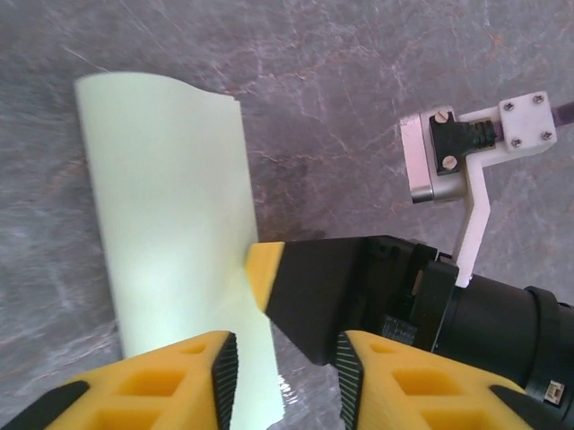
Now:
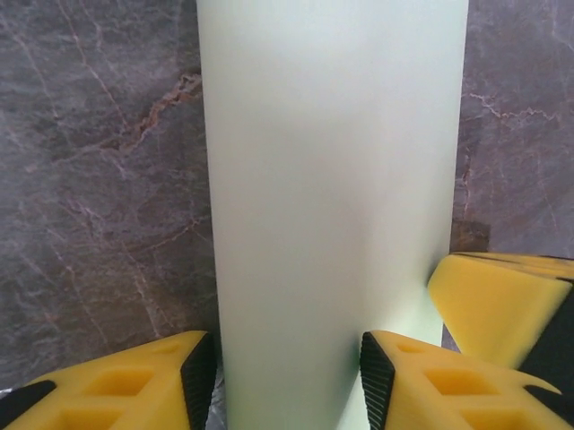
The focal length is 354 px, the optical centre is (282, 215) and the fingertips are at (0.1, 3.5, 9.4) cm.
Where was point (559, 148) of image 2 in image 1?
[326, 175]
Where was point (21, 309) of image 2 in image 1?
out of view
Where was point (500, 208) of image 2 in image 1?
[291, 214]
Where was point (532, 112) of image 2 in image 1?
[300, 156]
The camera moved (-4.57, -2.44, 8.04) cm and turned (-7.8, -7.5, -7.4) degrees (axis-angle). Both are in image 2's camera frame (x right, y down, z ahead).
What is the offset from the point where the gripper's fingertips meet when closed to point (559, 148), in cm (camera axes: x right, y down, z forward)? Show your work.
Same point in image 1: (326, 175)
Lens distortion: small
With the camera's turn undone = (326, 175) rotated by (7.8, 7.5, 7.4) degrees = (384, 133)
Shift in x = 384 - 559 = -175 px
Pixels from centre = 384 - 282 = 102 px
Depth = (focal length * move right - pixels from centre * move ahead) / shift = (354 * (-4.57) - 102 * 8.04) / (-175) = (-1617.78 - 820.08) / (-175) = -2437.86 / (-175) = 13.9 cm
Right of the camera = (x - centre x) * depth / focal length = (559 - 282) * 13.9 / 354 = 10.9 cm
Down from the camera = (y - centre y) * depth / focal length = (148 - 215) * 13.9 / 354 = -2.6 cm
Offset = (right, down, depth) - fingertips = (10.9, -2.6, 13.9) - (0.1, 3.5, 9.4) = (10.8, -6.1, 4.5) cm
Between the fingers? no
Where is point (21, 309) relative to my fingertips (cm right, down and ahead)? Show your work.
Same point in image 1: out of view, so can't triangulate
Depth by eye: about 7.5 cm
Right of the camera = (x - centre x) * depth / focal length = (21 - 282) * 7.5 / 354 = -5.5 cm
Down from the camera = (y - centre y) * depth / focal length = (309 - 215) * 7.5 / 354 = 2.0 cm
Offset = (right, down, depth) - fingertips = (-5.5, 2.0, 7.5) - (0.1, 3.5, 9.4) = (-5.6, -1.5, -1.9) cm
Between the fingers? no
